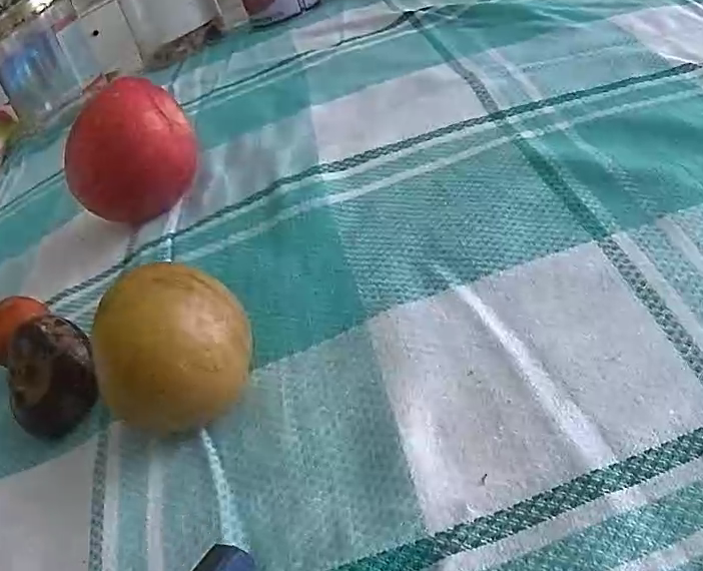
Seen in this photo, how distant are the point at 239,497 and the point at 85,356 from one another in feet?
0.291

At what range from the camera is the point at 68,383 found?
19.9cm

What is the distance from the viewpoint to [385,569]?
5.05 inches

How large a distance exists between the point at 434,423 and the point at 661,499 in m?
0.060

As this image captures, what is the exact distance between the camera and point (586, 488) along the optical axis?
125mm

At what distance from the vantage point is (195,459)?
0.172 meters

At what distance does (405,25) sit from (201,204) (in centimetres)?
19.7

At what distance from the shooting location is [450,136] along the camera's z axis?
0.256 meters

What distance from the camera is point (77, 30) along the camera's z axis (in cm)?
48.3

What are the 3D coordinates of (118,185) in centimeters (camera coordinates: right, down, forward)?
(-10.7, -4.7, 26.4)

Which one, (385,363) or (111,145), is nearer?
(385,363)

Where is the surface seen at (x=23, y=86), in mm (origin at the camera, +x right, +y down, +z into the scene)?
(-312, -188, 494)

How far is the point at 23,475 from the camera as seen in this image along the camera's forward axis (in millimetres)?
196

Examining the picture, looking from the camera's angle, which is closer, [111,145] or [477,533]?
[477,533]

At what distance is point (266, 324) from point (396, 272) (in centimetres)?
4.6

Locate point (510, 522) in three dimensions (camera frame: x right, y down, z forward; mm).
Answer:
(34, 52, 126)

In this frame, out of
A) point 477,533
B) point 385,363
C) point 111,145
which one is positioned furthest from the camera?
point 111,145

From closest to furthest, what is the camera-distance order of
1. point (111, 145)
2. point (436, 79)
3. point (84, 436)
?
point (84, 436) < point (111, 145) < point (436, 79)

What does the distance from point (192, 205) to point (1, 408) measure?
126mm

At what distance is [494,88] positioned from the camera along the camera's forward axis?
0.279 meters

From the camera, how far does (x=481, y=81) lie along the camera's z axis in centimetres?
28.6

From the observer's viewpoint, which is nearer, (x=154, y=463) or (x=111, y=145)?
(x=154, y=463)

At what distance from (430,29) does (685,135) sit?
20.3cm
